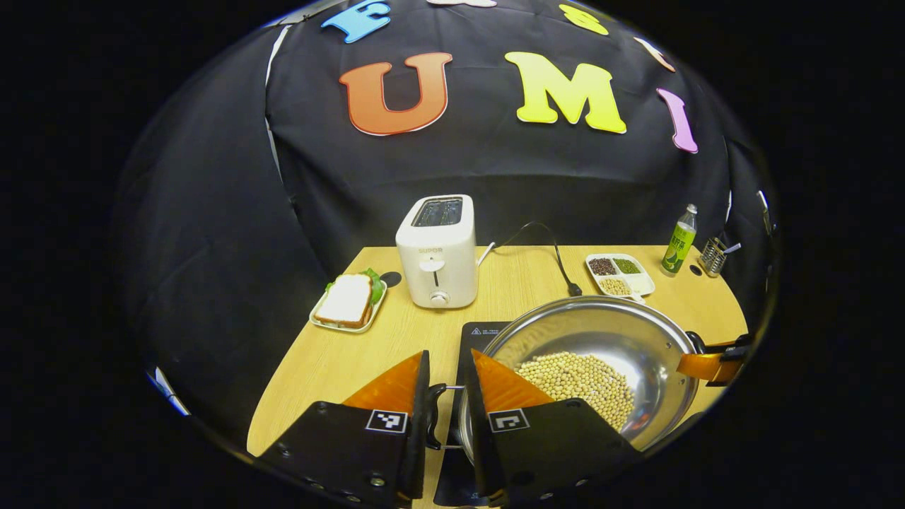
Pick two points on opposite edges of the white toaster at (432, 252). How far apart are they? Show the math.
Real size ≈ 11.3 cm
Edges: (400, 255), (475, 250)
Size in pixels = √((475 − 400)² + (255 − 250)²) = 75 px
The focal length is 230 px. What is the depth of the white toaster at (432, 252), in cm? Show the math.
Depth = focal length × real size / size in pixels = 230 × 11.3 / 75 = 34.7 cm
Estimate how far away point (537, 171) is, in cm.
50.9
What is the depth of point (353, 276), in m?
0.417
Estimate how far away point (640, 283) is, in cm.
36.1
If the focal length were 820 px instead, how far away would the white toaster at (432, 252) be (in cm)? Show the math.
Depth = focal length × real size / size in pixels = 820 × 11.3 / 75 = 123.5 cm
